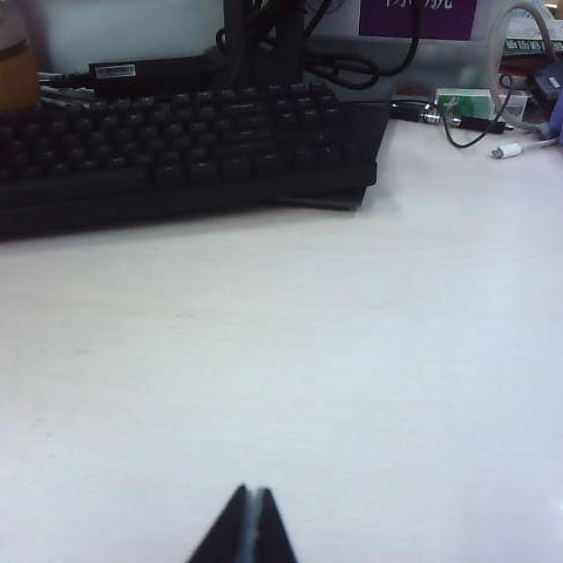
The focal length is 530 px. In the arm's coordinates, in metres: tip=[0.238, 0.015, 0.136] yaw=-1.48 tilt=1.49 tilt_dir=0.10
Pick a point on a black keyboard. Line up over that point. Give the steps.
Black keyboard: at (143, 154)
Spot straight below the gripper: below the picture
Gap right in the picture ≈ -0.115 m
Gap up in the picture ≈ 0.316 m
Picture right, in the arm's axes = (cos(yaw), sin(yaw)) = (cos(-1.48), sin(-1.48)) = (0.091, -0.996)
Picture up, in the arm's axes = (-sin(yaw), cos(yaw)) = (0.996, 0.091)
Move = gap right * picture right + gap up * picture up = -0.115 * (0.091, -0.996) + 0.316 * (0.996, 0.091) = (0.304, 0.143) m
Target = tip + move = (0.238, 0.015) + (0.304, 0.143) = (0.542, 0.158) m
Distance to move = sqrt(0.304^2 + 0.143^2) = 0.336 m
Lined up before moving (within 0.02 m)? 0.336 >= 0.02, so no
